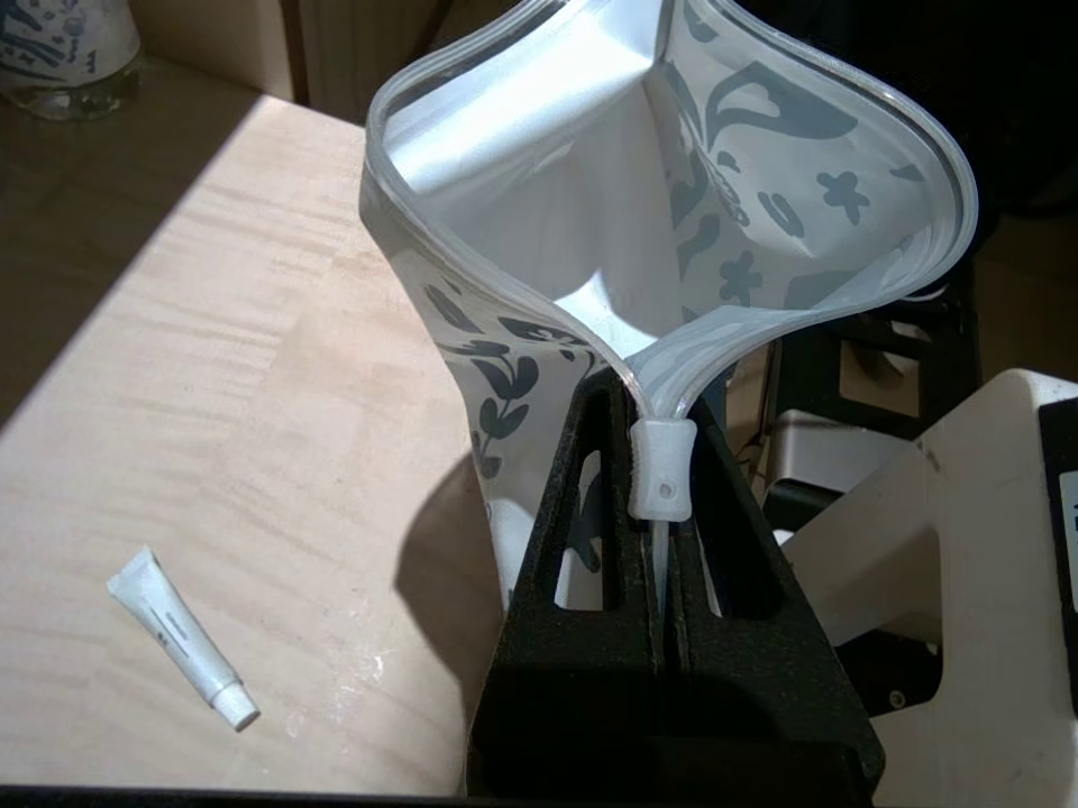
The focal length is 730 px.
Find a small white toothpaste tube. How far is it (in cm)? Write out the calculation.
Position in the image: (138, 585)
Edge pixels: (126, 565), (241, 730)
Size in the image = √((241 - 126)² + (730 - 565)²) = 201 px
Actual size ≈ 7.4 cm
Distance from the camera = focal length · actual size / size in the image = 730 · 7.4 / 201 = 26.9 cm
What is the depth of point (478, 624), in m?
0.284
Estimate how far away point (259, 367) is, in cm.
31.2
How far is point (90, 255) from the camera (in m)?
0.321
